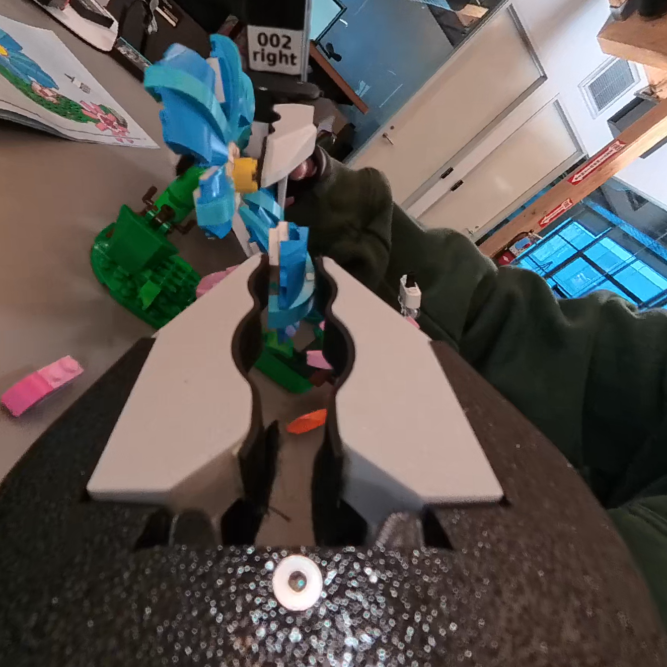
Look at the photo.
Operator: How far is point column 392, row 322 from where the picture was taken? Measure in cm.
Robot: 10.3cm.
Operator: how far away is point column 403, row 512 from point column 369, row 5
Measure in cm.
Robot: 436.3cm.
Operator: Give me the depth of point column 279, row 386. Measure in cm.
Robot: 24.5cm.
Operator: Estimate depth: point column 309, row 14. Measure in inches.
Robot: 9.8in.
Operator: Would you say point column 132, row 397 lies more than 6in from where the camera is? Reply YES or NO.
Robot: NO.
